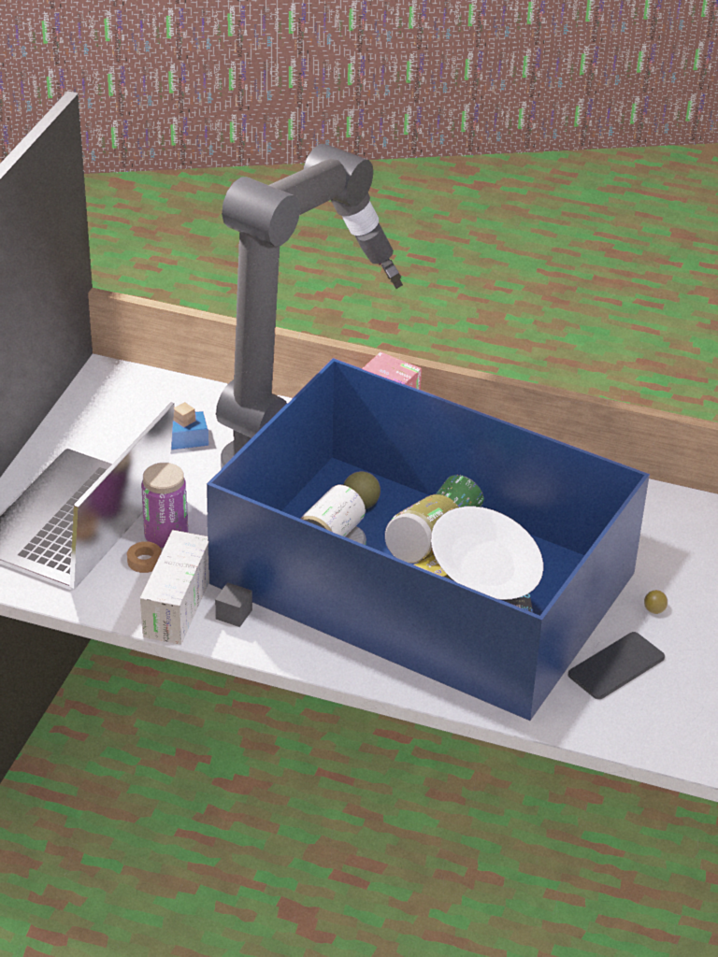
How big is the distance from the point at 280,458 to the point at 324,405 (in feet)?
0.49

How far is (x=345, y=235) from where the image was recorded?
5362mm

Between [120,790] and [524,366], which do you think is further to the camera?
[524,366]

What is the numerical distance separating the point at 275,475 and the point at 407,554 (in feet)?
1.12

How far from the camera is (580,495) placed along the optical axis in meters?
3.31

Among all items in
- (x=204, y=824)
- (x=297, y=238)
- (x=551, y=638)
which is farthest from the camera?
(x=297, y=238)

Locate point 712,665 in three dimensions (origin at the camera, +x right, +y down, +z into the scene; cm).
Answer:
(57.2, 30.3, 319.5)

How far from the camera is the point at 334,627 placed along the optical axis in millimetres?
3209

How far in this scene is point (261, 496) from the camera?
3362mm

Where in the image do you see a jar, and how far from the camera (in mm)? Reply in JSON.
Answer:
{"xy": [416, 528], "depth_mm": 3137}

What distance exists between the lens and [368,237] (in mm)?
3600

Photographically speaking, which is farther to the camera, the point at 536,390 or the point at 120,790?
the point at 120,790

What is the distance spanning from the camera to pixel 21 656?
3.80m

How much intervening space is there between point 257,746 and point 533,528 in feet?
2.79

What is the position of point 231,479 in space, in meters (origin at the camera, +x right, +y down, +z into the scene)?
(-0.209, 0.002, 3.236)

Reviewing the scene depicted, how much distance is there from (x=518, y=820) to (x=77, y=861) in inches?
33.19

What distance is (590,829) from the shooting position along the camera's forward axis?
379.0 cm

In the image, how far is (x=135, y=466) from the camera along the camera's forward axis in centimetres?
331.9
